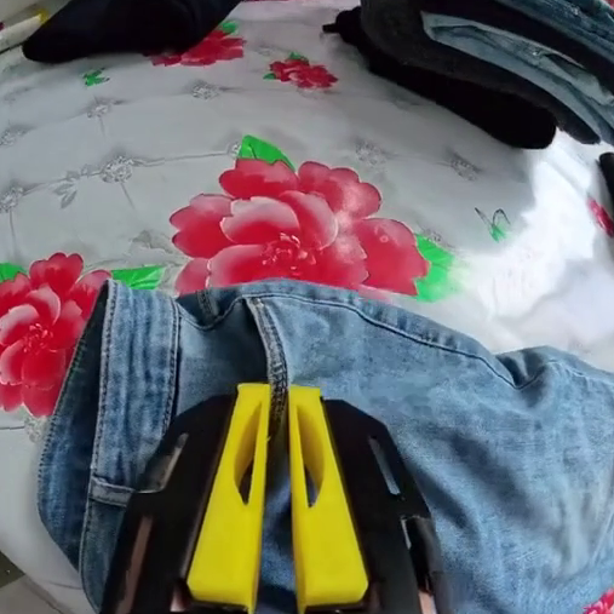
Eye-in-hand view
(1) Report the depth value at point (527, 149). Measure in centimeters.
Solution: 46.3 cm
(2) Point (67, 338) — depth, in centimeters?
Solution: 22.2 cm
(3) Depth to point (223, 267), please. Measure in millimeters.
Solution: 269 mm
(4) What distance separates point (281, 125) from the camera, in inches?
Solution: 13.9 in
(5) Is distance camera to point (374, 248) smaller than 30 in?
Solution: yes
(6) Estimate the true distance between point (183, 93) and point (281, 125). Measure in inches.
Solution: 5.2 in
